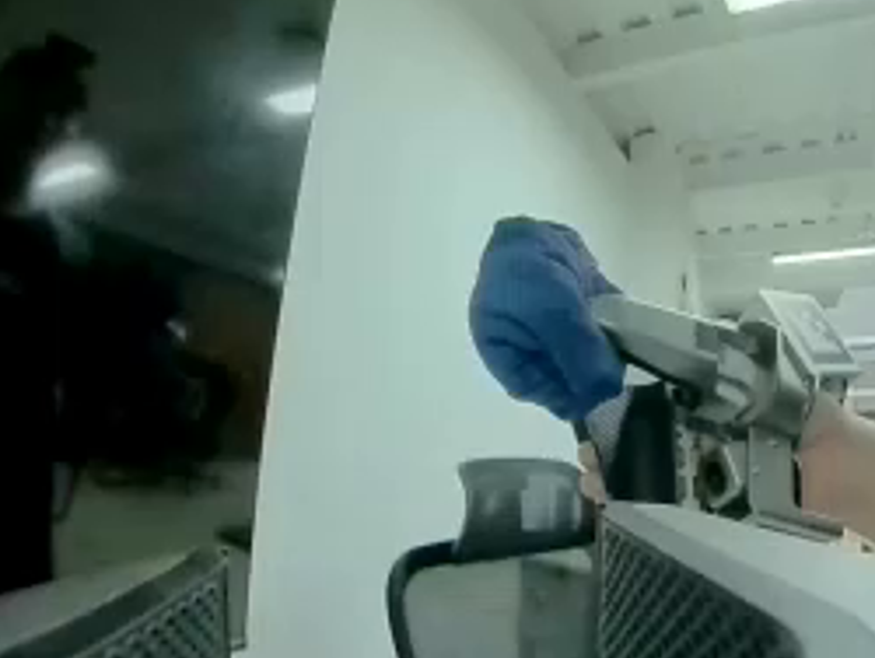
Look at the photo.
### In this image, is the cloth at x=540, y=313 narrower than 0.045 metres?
No.

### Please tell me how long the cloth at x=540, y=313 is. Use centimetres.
10.9 centimetres end to end.

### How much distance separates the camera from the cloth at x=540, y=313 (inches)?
I'd estimate 10.5 inches.

